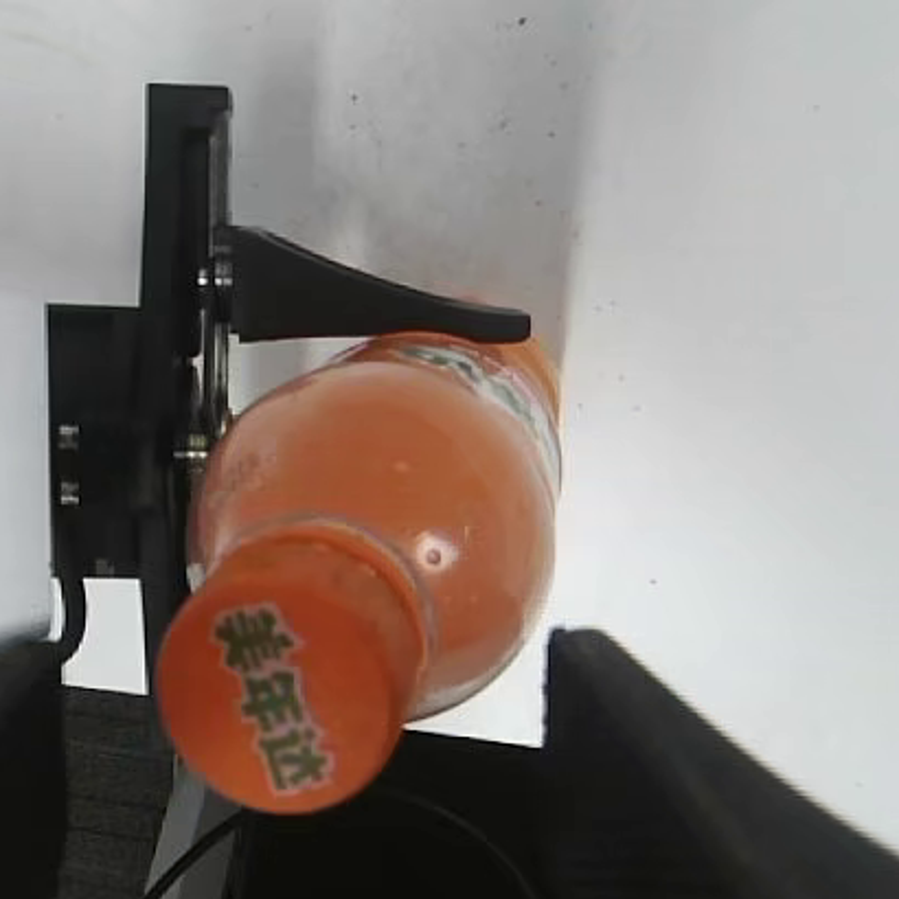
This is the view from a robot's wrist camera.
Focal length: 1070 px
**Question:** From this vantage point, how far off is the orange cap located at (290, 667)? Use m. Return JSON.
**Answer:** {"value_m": 0.125}

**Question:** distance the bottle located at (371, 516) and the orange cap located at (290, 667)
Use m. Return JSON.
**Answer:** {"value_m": 0.032}

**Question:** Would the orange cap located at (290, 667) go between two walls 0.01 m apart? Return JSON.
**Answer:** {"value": false}

